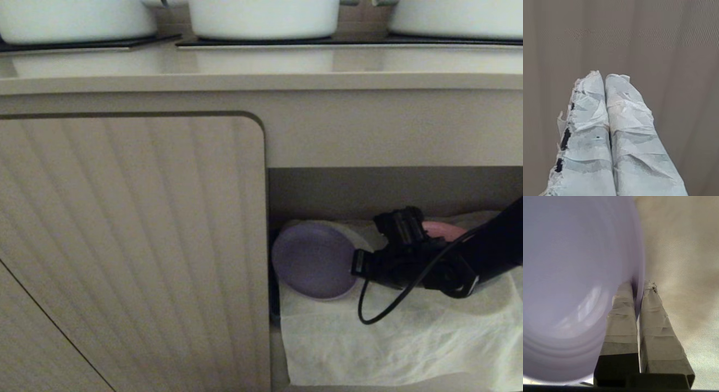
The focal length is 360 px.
depth to the point at <568, 24> = 0.332 meters.
the point at <700, 26> observed depth = 0.347 meters.
the point at <536, 64> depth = 0.359 meters.
